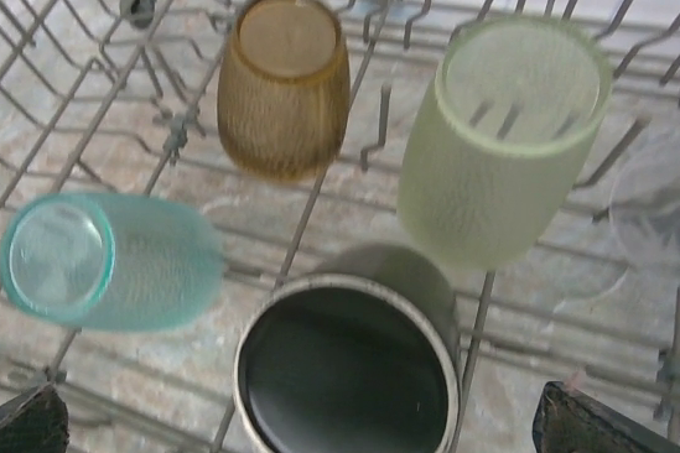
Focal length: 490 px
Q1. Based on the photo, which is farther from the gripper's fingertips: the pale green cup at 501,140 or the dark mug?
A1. pale green cup

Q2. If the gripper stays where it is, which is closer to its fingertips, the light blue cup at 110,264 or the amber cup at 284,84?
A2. light blue cup

